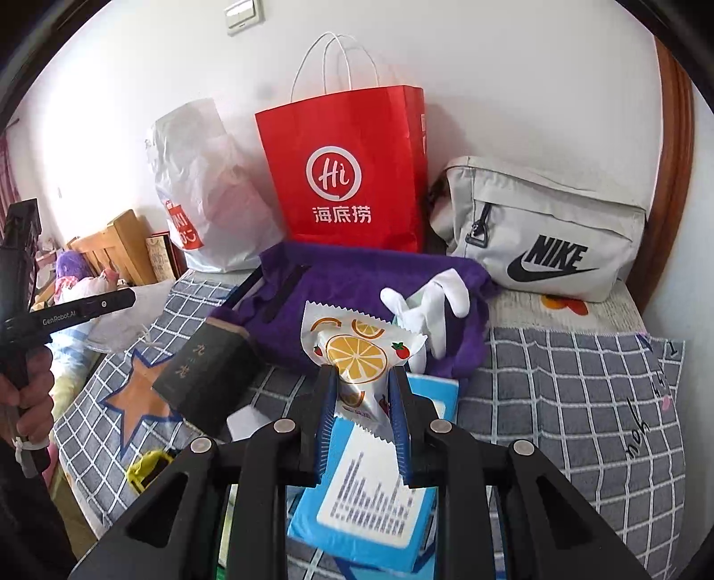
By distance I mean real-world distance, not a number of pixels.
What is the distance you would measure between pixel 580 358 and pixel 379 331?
0.30m

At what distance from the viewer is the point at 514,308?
1.104ft

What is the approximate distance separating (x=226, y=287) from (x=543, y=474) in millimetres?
504

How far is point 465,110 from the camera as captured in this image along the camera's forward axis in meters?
0.34

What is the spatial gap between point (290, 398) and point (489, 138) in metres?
0.48

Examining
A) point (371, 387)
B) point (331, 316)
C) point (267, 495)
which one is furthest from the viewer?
point (331, 316)

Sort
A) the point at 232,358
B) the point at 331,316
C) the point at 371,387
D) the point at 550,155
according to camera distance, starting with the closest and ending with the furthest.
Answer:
1. the point at 371,387
2. the point at 331,316
3. the point at 232,358
4. the point at 550,155

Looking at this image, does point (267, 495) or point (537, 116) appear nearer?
point (267, 495)

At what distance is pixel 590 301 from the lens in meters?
0.32

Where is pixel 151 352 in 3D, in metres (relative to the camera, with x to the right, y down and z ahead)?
(-0.349, 0.080, 0.350)

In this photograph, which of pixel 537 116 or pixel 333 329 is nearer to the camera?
pixel 333 329

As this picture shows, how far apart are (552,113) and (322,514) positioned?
0.58 meters

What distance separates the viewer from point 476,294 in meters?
0.31

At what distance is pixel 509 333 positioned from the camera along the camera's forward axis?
0.995 feet

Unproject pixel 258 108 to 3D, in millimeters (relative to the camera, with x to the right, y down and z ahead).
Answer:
(-205, -384, 409)

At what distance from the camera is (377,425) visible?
0.11 m

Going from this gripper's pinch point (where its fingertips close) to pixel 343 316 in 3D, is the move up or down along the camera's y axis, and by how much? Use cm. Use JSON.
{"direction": "up", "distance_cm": 3.0}

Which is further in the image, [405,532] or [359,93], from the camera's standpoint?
[359,93]

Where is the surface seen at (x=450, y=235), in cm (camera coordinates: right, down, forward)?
(13.1, -10.2, 38.8)

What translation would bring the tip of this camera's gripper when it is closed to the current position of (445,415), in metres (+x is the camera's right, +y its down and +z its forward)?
(0.061, 0.048, 0.061)

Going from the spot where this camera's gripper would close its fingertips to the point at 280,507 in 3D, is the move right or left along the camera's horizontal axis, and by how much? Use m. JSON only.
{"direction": "left", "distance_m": 0.019}

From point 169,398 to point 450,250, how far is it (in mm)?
433

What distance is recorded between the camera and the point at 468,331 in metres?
0.28

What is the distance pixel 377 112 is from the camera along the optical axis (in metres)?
0.28

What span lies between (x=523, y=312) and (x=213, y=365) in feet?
1.26

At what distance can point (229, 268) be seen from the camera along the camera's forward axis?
461 millimetres

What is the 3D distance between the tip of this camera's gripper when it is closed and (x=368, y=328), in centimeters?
2.5
